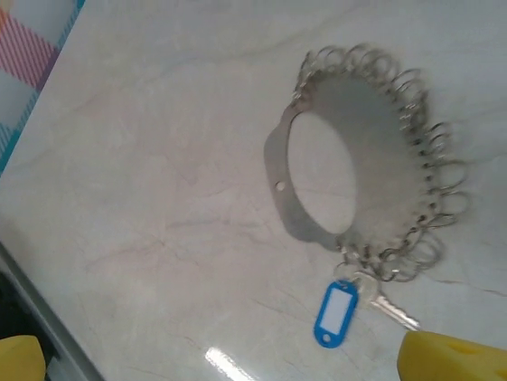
How far off are the gripper fingertips from the tag at column 335, row 313? Measure in meters. Round it. Return JSON.

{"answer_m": 0.18}

